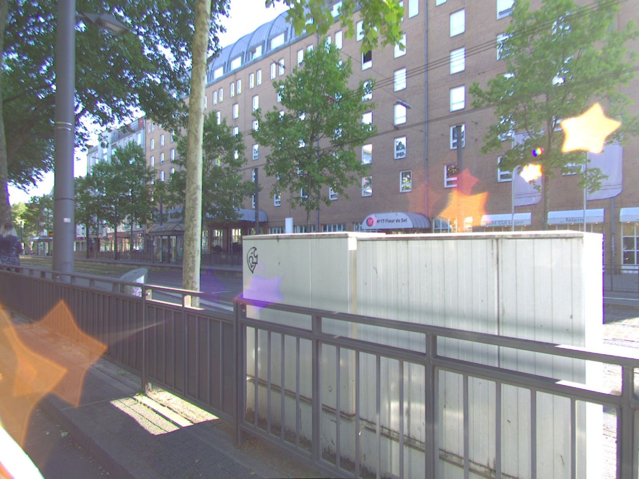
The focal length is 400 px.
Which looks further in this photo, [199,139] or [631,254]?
[631,254]

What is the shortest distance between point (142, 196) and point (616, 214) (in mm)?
37049

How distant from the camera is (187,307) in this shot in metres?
9.71

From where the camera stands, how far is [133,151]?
39.5 m

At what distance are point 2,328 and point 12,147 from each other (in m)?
16.9

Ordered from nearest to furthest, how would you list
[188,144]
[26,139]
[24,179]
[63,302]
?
[188,144], [63,302], [26,139], [24,179]

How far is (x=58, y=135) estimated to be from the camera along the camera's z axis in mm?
5957

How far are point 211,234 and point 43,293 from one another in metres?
47.2

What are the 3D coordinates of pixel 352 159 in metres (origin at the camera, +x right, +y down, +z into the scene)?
(1.64, -3.86, 19.66)

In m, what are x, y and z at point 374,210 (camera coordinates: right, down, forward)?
(4.71, -2.43, 34.36)

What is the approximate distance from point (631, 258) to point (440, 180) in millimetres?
13739

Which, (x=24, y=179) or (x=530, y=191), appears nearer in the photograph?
(x=530, y=191)

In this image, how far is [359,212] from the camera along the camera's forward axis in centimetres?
3553

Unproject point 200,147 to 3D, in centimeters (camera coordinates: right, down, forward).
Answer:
(-127, -95, 421)

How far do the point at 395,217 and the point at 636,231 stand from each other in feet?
46.3

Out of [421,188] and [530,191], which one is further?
[421,188]

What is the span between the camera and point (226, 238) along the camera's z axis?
49.2 metres

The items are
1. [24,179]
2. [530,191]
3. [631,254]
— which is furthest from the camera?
[24,179]

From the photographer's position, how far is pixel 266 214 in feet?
145

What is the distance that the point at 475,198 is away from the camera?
2853 centimetres

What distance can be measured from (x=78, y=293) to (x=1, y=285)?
4710 mm

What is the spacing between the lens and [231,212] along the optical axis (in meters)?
28.8

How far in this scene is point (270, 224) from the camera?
143 feet
